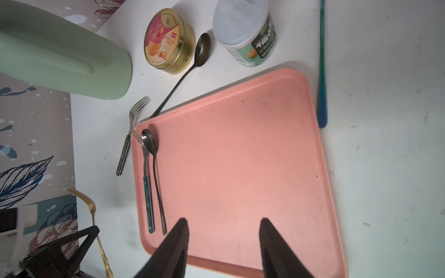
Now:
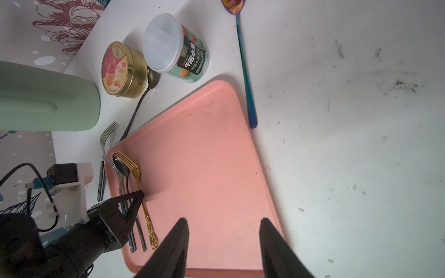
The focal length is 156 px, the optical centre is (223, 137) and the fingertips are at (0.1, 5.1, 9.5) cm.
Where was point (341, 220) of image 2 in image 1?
[415, 244]
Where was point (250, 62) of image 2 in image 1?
[329, 54]
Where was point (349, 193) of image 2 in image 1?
[433, 216]
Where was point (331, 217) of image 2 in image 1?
[404, 239]
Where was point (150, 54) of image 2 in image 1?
[222, 26]
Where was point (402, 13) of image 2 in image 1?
out of view
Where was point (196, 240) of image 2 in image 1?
[229, 235]
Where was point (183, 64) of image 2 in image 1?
[256, 43]
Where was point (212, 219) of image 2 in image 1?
[252, 216]
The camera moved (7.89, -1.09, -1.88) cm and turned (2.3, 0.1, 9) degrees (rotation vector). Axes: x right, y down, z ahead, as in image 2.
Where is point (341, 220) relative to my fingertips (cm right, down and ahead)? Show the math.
Match in image 1: (415, 244)
Lens distortion: small
Corrected for the turn = (415, 244) rotated by (-2.3, -0.1, -9) degrees = (434, 221)
Shift in x = 434 − 341 = 93 px
Pixels from centre = 434 − 223 = 211 px
Depth = (focal length × move right − pixels from centre × move ahead) ÷ shift = (156 × 7.89 − 211 × (-1.88)) ÷ 93 = (1230.84 − (-396.68)) ÷ 93 = 1627.52 ÷ 93 = 17.5 cm
Right of the camera ≈ 13.2 cm
Down from the camera ≈ 8.7 cm
Offset = (right, down, depth) − fingertips = (13.2, 8.7, 17.5) − (0.1, 5.1, 9.5) = (13.1, 3.6, 8.0) cm
Is that point where the fingertips would close? no
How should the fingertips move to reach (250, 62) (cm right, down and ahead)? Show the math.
Match in image 1: (329, 54)
Lens distortion: small
Corrected for the turn = (329, 54) rotated by (-2.3, -0.1, -9) degrees = (313, 47)
Shift in x = 313 − 250 = 63 px
Pixels from centre = 313 − 223 = 90 px
Depth = (focal length × move right − pixels from centre × move ahead) ÷ shift = (156 × 7.89 − 90 × (-1.88)) ÷ 63 = (1230.84 − (-169.2)) ÷ 63 = 1400.04 ÷ 63 = 22.2 cm
Right of the camera ≈ 3.9 cm
Down from the camera ≈ -9.9 cm
Offset = (right, down, depth) − fingertips = (3.9, -9.9, 22.2) − (0.1, 5.1, 9.5) = (3.8, -15.0, 12.7) cm
Is that point where the fingertips would close? no
